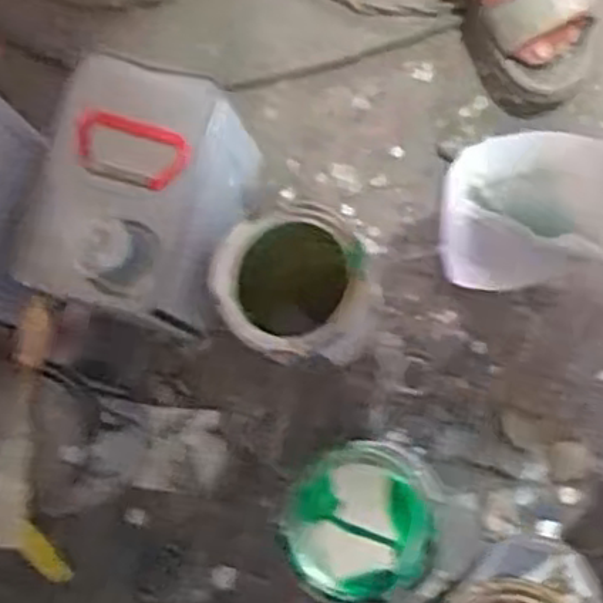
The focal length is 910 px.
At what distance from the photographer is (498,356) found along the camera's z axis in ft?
2.363

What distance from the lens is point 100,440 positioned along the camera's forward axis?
2.092 ft

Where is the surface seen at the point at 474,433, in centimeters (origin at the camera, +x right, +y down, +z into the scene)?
(14.0, 10.6, 72.2)

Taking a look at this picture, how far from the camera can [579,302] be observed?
712mm

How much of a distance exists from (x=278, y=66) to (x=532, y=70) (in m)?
0.217

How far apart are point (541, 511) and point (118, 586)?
0.340 m

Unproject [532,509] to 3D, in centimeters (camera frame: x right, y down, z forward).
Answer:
(18.2, 16.4, 70.1)

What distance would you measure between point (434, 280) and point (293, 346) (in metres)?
0.179

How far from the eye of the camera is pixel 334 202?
761 millimetres

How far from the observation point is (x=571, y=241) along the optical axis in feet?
1.849

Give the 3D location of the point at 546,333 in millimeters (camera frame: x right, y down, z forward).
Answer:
(197, 26, 713)

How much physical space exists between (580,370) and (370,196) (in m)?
0.224

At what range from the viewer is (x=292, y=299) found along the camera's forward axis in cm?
76.0

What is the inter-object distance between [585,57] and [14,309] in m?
0.486

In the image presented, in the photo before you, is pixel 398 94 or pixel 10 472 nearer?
pixel 10 472

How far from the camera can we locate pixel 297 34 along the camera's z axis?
78.6 centimetres

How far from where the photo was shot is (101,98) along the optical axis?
63.7 centimetres

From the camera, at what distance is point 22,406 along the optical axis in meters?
0.619

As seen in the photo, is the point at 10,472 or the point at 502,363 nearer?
the point at 10,472

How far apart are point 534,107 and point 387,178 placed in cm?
14.0
